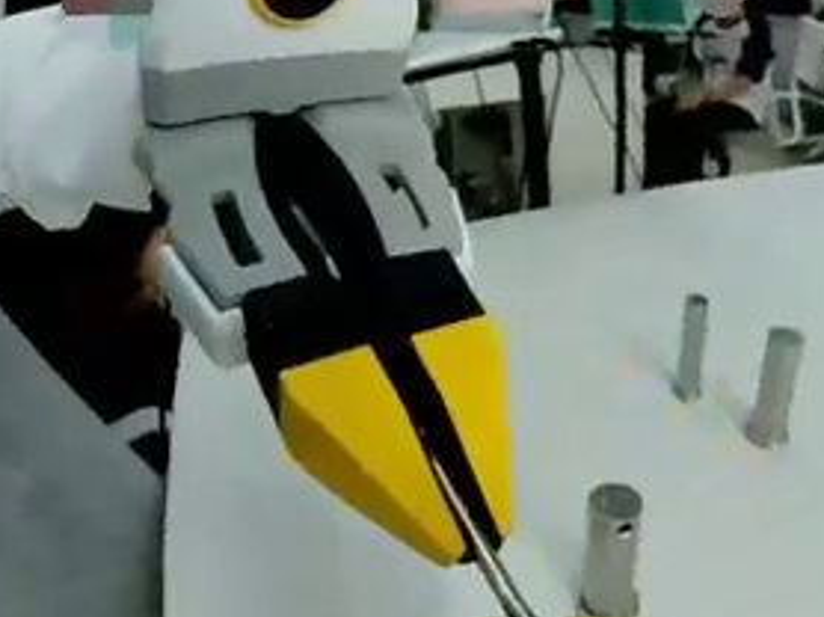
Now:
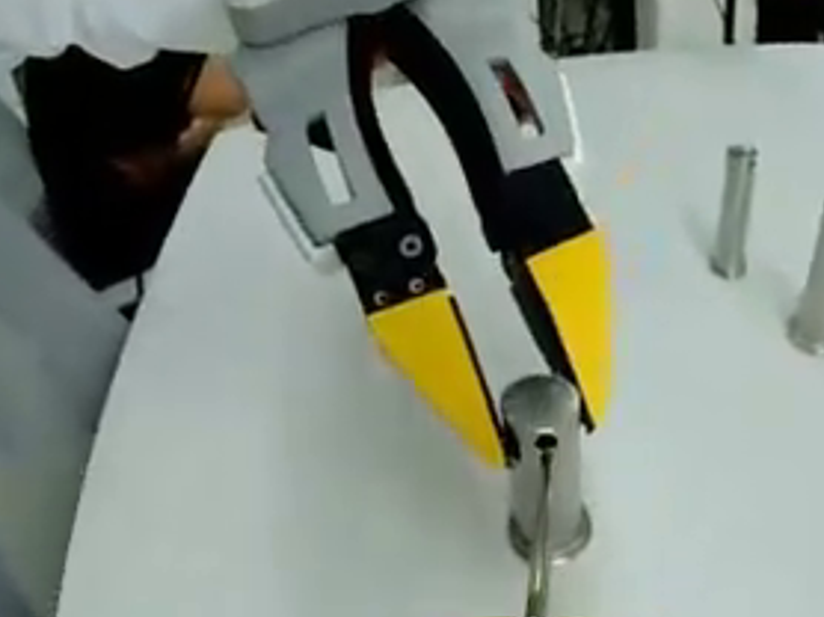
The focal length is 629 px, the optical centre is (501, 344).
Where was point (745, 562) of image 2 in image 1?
[754, 605]
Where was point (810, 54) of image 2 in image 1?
[712, 191]
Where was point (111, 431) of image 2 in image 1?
[173, 577]
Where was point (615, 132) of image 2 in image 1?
[564, 284]
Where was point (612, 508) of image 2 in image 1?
[646, 585]
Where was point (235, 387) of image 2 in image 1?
[291, 530]
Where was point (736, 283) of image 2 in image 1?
[695, 403]
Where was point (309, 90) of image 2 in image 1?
moved
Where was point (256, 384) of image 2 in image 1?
[311, 526]
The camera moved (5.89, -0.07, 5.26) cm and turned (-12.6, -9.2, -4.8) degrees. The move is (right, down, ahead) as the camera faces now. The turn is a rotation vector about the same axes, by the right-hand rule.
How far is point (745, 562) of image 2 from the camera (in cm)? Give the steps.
In image 1: (754, 605)
Lens distortion: too large to triangulate
Depth by eye ≈ 17.9 cm
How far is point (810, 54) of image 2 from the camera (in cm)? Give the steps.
In image 1: (712, 191)
Lens distortion: too large to triangulate
Depth by eye ≈ 53.5 cm
